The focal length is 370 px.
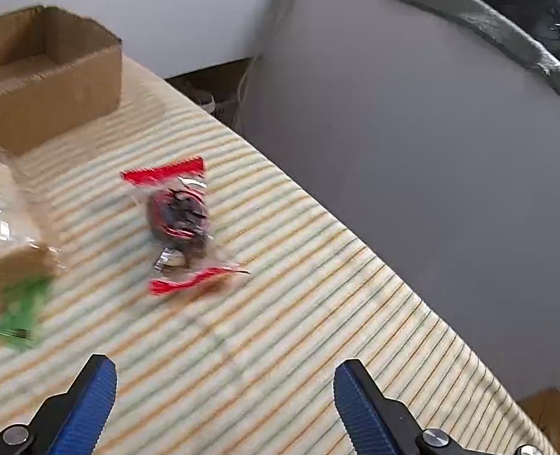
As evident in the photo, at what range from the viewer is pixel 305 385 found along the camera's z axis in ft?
0.59

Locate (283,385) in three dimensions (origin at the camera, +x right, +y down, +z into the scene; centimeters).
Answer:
(0.3, 8.0, 17.5)

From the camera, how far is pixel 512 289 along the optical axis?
1.958 feet

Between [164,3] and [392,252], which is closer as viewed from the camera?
[164,3]

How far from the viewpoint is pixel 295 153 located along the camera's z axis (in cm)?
80.5

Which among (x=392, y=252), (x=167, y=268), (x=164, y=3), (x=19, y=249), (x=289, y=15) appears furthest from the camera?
(x=392, y=252)

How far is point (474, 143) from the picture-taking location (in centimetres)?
54.4

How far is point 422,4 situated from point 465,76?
0.13 m

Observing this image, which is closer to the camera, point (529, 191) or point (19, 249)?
point (19, 249)

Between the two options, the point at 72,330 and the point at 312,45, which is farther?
the point at 312,45

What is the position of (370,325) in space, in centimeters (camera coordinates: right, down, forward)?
(5.7, 5.8, 21.5)

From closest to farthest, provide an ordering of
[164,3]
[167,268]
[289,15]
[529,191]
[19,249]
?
[19,249]
[167,268]
[164,3]
[529,191]
[289,15]

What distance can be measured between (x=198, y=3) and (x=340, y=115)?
335 millimetres

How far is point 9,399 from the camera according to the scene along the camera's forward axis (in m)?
0.12

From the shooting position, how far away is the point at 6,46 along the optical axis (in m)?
0.27

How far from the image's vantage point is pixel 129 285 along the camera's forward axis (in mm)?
182

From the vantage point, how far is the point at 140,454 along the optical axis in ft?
0.43

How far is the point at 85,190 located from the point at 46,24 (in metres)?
0.23

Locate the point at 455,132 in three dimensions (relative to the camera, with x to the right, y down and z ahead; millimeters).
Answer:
(300, -165, 559)

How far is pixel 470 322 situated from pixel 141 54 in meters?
0.79

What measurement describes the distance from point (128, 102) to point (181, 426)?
0.26 m

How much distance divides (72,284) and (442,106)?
0.59m

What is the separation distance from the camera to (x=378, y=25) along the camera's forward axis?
21.67 inches
